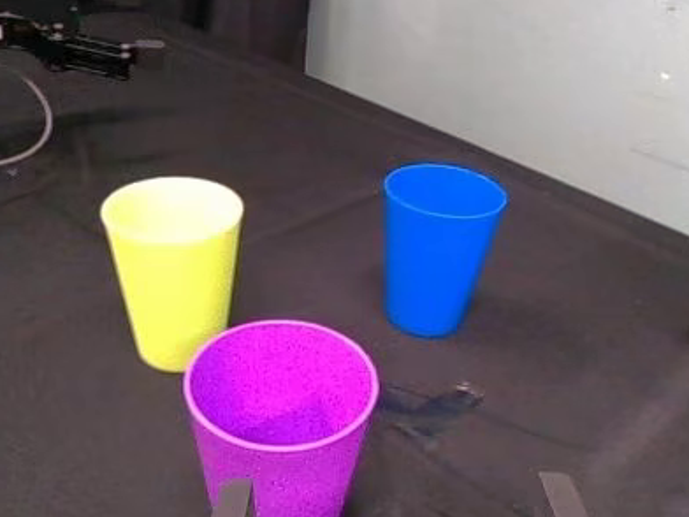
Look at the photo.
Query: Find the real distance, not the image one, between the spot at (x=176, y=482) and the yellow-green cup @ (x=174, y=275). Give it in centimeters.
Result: 8.9 centimeters.
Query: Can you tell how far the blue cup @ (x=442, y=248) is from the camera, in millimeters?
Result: 349 millimeters.
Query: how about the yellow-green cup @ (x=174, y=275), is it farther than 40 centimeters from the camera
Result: No.
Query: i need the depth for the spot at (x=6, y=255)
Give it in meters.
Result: 0.424 meters.
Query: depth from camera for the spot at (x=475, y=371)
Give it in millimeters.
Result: 366 millimeters.
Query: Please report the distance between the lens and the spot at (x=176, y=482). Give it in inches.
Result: 11.4 inches.
